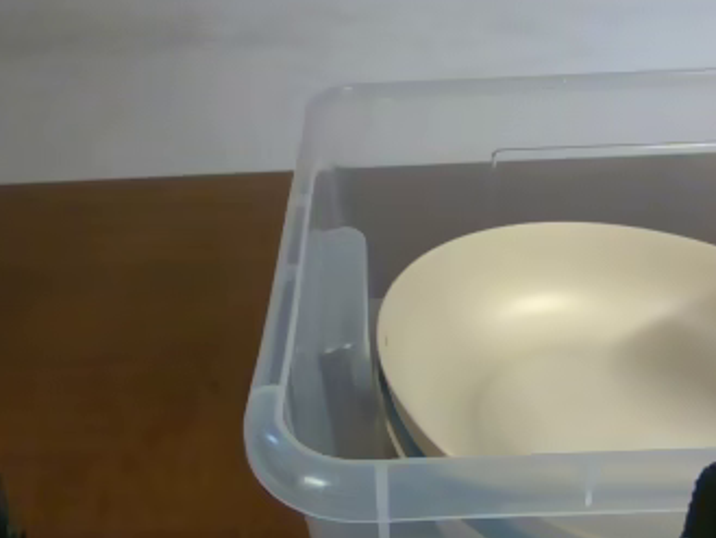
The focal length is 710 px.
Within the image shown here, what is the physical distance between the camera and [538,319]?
1.147 feet

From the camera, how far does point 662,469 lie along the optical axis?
14.8cm

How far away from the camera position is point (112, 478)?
1.078ft

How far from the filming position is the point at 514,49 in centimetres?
57.0

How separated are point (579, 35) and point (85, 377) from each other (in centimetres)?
44.6

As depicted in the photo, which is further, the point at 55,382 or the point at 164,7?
the point at 164,7

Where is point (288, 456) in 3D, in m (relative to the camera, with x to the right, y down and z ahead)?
(-0.015, 0.042, 0.158)

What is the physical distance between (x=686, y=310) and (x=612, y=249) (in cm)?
4.5

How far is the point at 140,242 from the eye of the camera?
1.723ft

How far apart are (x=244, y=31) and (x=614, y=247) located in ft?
1.170

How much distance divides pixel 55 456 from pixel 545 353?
9.51 inches

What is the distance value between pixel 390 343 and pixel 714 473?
192 mm

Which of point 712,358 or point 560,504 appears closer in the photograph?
point 560,504

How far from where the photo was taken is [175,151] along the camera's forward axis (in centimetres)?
62.2

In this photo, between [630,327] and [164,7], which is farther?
[164,7]

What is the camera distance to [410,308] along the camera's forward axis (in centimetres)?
31.1

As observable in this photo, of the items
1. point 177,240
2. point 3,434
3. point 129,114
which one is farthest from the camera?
point 129,114

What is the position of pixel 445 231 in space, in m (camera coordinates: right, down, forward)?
(0.051, -0.022, 0.414)

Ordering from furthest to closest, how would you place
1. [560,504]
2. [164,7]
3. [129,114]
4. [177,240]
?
[129,114]
[164,7]
[177,240]
[560,504]

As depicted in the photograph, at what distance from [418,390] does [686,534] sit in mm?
185

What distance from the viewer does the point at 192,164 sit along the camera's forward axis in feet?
2.060

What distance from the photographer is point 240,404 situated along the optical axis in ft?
1.201

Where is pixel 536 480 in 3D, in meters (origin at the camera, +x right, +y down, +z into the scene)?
(0.037, 0.044, 0.149)
